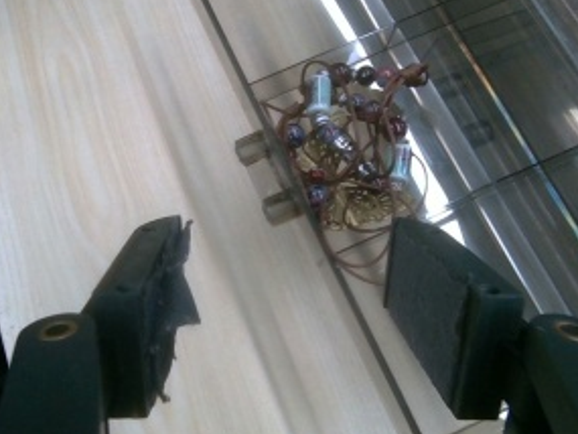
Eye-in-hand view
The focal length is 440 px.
Looking at this photo, what's the depth of pixel <147, 35>, in m?
=> 0.251 meters.
Which lies at a shorter distance from the camera: pixel <272, 169> or pixel <301, 315>?
=> Pixel <272, 169>.
Judge whether pixel <193, 9> lies more than 0.6 meters away from the camera. Yes or no?
=> No.
Work out how far pixel <193, 9> is from pixel <463, 386>. [m]
=> 0.253 meters.
Pixel <463, 386> — depth, in m?
=> 0.077 meters.
Camera-to-pixel <430, 282> range, in m?
=> 0.086 meters.
